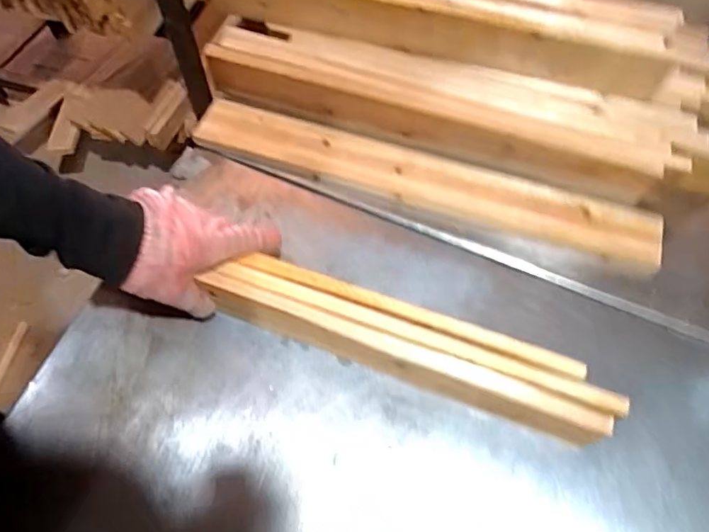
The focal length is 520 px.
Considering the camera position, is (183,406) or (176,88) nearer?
(183,406)

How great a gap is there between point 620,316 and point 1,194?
0.522m

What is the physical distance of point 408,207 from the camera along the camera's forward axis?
0.550 m

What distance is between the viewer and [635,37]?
0.516 metres

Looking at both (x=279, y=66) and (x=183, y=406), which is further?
(x=279, y=66)

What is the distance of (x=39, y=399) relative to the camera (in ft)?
1.479

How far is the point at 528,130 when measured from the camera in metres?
0.537

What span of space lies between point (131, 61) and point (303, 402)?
1.231m

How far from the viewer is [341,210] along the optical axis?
54.6 centimetres

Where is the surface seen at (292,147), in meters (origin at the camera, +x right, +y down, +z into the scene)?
(-0.068, -0.129, 0.570)

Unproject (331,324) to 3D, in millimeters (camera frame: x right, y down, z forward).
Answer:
(-19, 48, 428)

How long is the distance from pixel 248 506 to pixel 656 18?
1.976 feet

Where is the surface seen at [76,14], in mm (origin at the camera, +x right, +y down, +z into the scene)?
(-543, -490, 1022)

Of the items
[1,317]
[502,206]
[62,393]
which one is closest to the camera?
[62,393]

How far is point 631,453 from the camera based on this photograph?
17.54 inches

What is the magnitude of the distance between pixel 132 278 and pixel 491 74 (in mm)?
417

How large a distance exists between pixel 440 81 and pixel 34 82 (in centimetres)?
132.8

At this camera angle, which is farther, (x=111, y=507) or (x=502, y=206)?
(x=502, y=206)

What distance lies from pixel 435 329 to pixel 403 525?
15.8 centimetres

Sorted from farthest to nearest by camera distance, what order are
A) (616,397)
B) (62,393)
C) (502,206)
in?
(502,206), (62,393), (616,397)

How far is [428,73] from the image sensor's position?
565mm

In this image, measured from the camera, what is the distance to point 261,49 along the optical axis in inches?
22.59

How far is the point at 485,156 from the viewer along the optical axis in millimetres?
560
